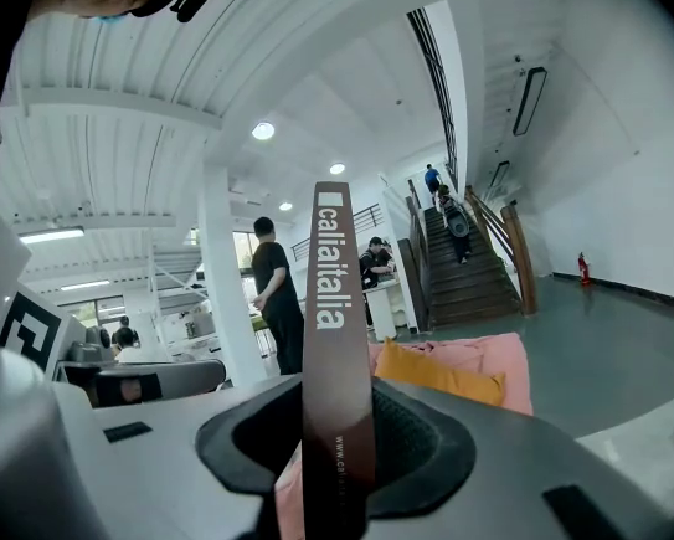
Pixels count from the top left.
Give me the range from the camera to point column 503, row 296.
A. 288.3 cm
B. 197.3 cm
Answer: B. 197.3 cm
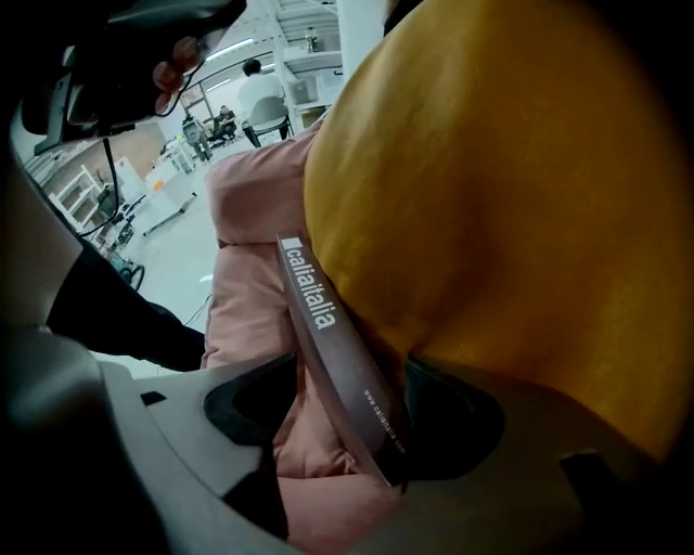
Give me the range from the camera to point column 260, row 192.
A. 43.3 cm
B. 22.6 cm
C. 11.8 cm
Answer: B. 22.6 cm
